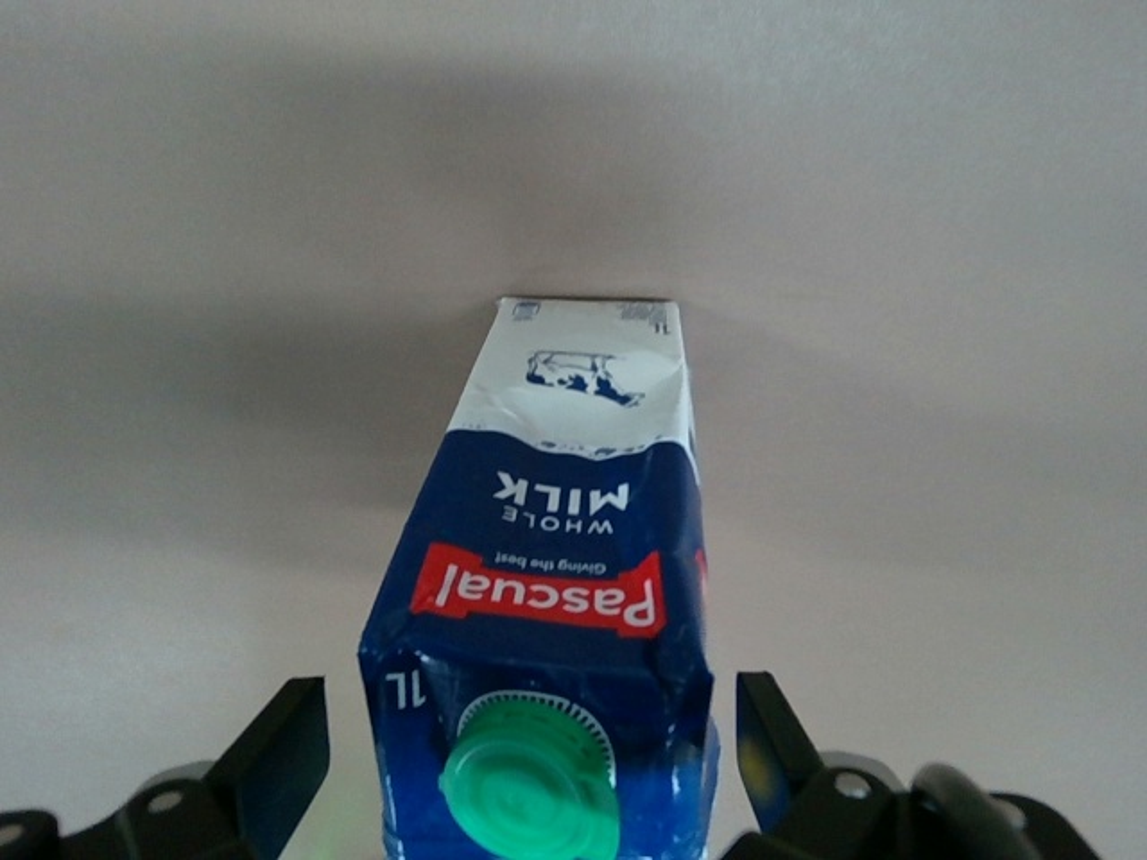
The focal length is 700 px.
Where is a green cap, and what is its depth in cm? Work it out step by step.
Position in the image: (527, 789)
Endpoints: (441, 779), (610, 779)
Apparent size = 610 − 441 = 169 px
Physical size ≈ 3.1 cm
Distance = focal length × physical size ÷ apparent size = 700 × 3.1 ÷ 169 = 12.8 cm
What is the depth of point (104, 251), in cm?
29.1
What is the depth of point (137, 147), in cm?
27.0
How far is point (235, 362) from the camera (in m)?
0.31
